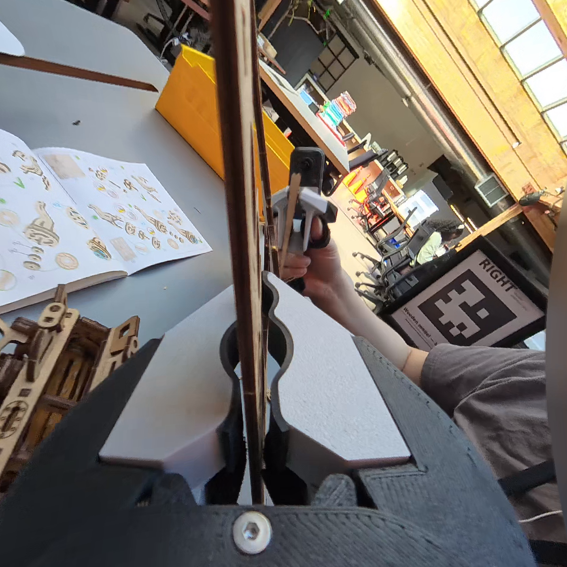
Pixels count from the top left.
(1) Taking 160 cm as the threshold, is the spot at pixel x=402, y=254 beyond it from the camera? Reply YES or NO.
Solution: YES
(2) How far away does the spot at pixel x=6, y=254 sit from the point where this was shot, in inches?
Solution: 7.8 in
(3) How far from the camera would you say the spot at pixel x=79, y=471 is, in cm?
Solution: 5.8 cm
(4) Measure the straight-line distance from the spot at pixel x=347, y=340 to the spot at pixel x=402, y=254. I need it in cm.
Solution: 390.8 cm
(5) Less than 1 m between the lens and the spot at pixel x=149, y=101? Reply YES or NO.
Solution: YES
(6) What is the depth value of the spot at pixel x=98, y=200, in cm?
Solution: 30.1 cm
